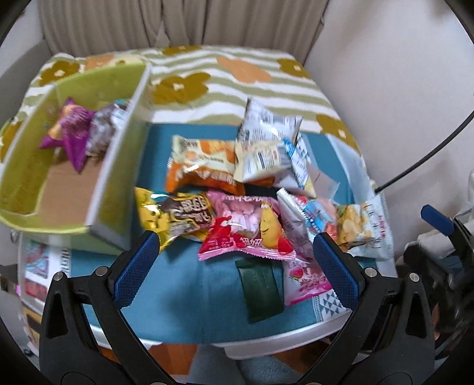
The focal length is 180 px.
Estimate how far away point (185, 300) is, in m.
0.20
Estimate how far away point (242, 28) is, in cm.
93.6
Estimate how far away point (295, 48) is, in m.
1.07
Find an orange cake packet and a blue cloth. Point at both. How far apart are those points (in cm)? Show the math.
Orange cake packet: pixel (198, 162), depth: about 24.9 cm
Blue cloth: pixel (186, 300), depth: about 19.7 cm
Gap across the image: about 18.3 cm
Depth gap = 24.9 - 19.7 = 5.2 cm
Total distance = sqrt(gap across the image^2 + depth gap^2) = sqrt(18.3^2 + 5.2^2) = 19.0 cm
